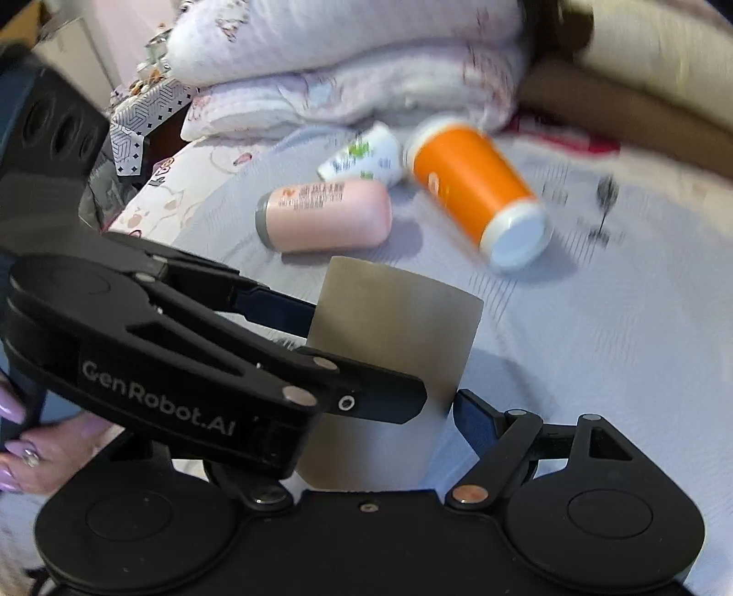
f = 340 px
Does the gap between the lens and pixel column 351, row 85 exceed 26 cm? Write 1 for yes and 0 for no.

1

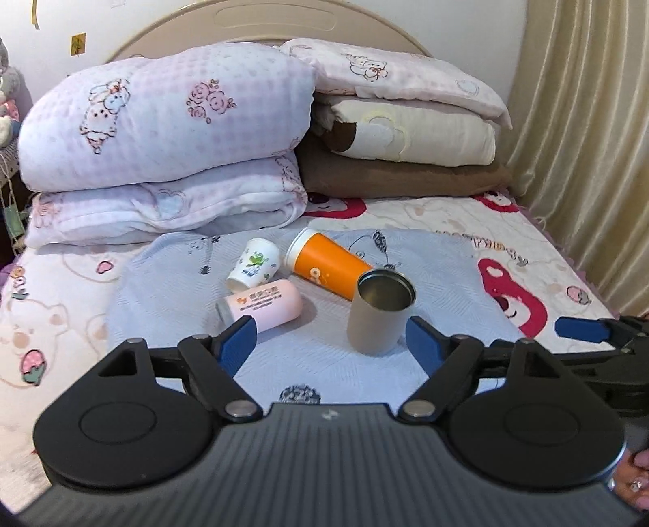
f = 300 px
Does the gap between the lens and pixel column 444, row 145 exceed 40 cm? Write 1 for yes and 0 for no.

1

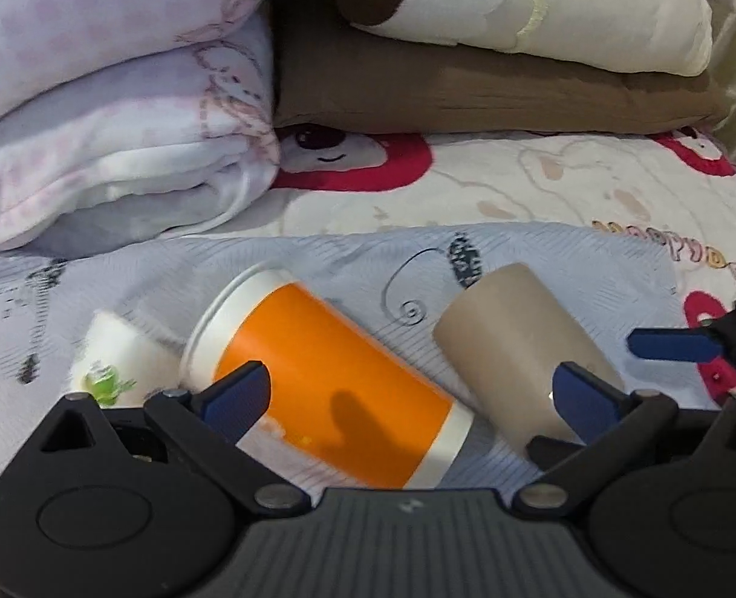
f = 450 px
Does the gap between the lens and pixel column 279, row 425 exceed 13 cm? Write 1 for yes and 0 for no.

1

